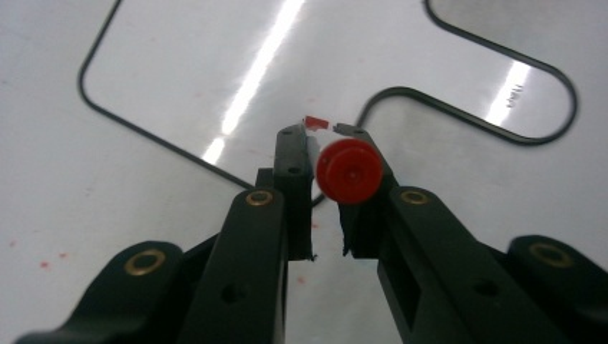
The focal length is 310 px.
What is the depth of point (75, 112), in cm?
18.2
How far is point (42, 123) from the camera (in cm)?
18.3
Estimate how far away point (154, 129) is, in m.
0.17
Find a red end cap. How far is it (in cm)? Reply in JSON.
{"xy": [349, 164], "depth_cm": 7.8}
